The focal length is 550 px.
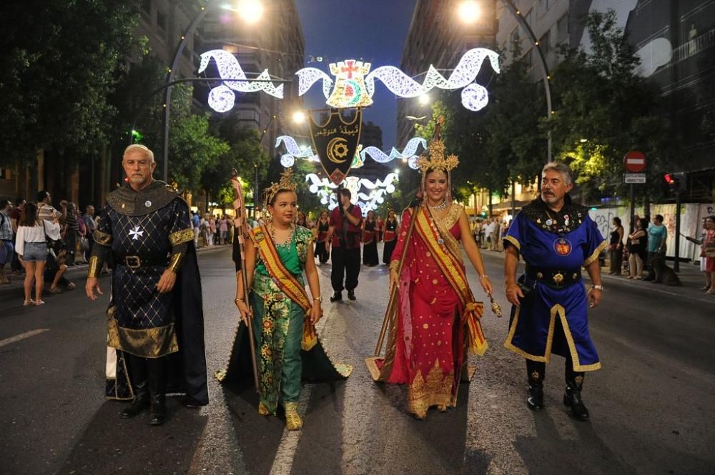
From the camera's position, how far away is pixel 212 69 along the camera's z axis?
58.9 metres

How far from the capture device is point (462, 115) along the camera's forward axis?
115ft

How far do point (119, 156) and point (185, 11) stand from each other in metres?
20.4

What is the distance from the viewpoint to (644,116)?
695 inches

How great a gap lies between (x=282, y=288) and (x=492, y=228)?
95.4ft

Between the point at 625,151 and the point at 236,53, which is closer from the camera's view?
the point at 625,151

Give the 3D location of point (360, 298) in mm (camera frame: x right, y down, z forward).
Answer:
(60, 1144, 10273)

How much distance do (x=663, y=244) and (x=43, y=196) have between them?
14.2 m

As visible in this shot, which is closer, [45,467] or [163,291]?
[45,467]

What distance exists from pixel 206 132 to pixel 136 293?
37.9m

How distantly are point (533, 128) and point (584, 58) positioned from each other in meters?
8.63

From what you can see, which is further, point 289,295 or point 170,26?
point 170,26

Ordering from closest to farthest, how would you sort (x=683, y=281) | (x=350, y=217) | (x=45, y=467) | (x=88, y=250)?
(x=45, y=467)
(x=350, y=217)
(x=683, y=281)
(x=88, y=250)

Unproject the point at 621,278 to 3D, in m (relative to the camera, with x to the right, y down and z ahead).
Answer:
(7.33, 1.15, 15.31)

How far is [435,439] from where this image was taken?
12.1 feet

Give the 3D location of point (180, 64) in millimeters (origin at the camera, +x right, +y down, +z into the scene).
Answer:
(-14601, -14277, 45562)

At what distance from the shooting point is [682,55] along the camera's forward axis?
20.6m

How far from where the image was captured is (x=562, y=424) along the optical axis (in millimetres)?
4000

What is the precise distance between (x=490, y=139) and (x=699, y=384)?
88.4ft

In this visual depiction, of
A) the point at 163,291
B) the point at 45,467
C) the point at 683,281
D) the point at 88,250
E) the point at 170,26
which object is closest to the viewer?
the point at 45,467

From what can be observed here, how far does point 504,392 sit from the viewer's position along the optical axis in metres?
4.73

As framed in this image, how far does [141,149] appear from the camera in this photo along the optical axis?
4000 millimetres

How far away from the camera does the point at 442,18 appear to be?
258 feet
